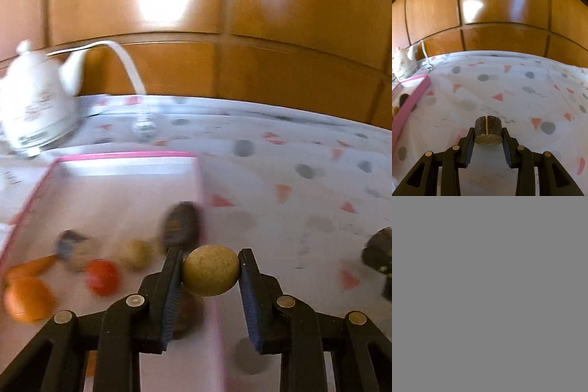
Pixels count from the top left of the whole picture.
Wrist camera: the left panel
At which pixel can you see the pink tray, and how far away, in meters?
[128, 155], 0.288 meters

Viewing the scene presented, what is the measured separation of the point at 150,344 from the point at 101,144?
0.313m

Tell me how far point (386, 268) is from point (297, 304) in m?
0.156

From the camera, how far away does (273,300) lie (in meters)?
0.079

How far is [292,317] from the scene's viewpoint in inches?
2.65

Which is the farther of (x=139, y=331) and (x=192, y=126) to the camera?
(x=192, y=126)

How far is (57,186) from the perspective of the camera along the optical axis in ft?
0.892

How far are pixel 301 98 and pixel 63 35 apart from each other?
0.528 m

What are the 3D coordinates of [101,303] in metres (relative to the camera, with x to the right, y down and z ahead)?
(-0.077, 0.087, 0.170)

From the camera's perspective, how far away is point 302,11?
0.323m

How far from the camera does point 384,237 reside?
183 mm

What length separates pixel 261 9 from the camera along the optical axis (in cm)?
33.4

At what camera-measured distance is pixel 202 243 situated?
19.5cm

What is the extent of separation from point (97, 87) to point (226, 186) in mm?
365

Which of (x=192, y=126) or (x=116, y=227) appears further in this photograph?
(x=192, y=126)

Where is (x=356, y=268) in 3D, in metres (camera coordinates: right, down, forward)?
(0.170, 0.078, 0.207)

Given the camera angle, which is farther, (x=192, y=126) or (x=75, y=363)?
(x=192, y=126)

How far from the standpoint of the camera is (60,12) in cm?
32.7
